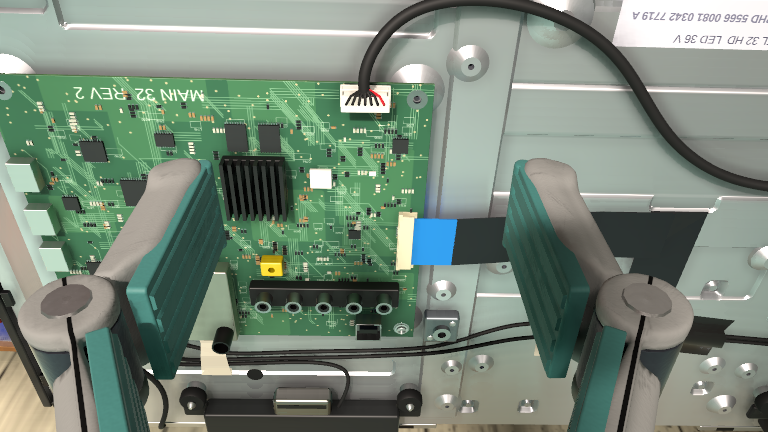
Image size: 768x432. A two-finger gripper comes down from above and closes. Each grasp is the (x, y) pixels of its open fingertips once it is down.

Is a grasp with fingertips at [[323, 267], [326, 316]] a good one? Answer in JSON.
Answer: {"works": true}

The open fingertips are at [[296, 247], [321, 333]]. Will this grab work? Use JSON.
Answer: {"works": true}

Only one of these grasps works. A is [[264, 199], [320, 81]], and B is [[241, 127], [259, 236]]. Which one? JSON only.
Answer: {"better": "B", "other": "finger_hits_object"}

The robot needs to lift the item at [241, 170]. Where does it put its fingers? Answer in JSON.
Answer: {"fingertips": [[201, 185], [310, 186]]}

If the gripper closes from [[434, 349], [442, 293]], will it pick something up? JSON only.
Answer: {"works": true}

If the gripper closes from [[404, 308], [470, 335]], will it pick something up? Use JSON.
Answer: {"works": false, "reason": "blocked"}

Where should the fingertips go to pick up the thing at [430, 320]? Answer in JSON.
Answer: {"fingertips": [[435, 357], [446, 284]]}

